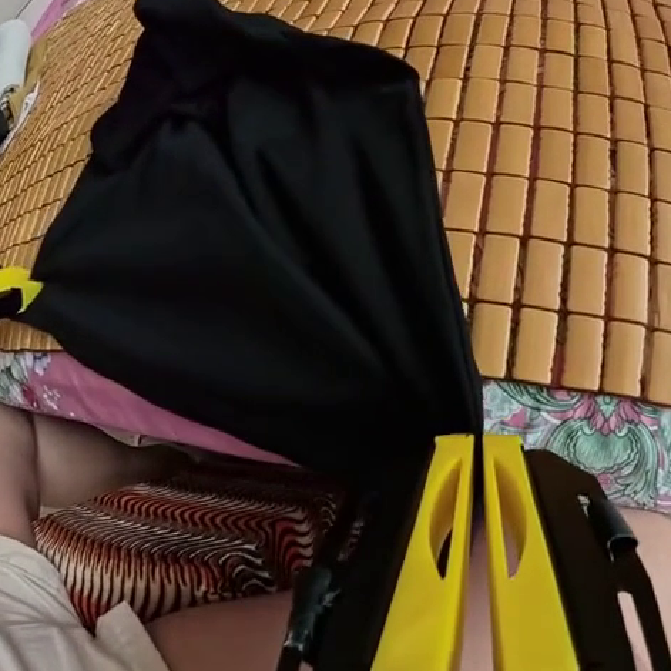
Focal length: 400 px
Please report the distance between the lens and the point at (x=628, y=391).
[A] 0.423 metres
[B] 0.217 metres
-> B
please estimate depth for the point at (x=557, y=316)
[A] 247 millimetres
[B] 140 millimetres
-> A
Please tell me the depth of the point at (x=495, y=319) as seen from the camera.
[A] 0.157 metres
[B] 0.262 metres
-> B
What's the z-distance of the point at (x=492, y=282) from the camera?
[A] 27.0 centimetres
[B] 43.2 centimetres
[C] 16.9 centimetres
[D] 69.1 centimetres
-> A
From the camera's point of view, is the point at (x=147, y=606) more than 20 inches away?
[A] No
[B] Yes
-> A
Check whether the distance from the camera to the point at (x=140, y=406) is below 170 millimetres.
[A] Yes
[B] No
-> B
